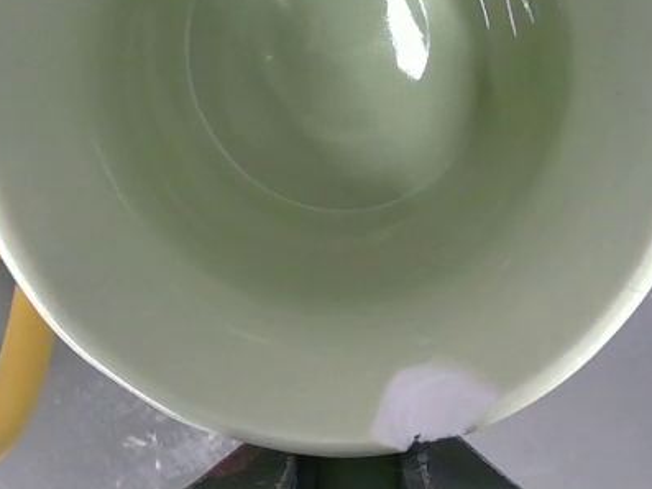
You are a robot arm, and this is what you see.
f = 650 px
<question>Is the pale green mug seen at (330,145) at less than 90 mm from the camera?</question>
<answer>no</answer>
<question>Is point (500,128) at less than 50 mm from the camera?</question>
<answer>no</answer>
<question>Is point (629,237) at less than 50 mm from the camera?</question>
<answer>no</answer>
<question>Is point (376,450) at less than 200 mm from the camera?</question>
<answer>yes</answer>
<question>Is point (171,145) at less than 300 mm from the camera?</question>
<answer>yes</answer>
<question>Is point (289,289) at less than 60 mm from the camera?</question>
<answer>no</answer>
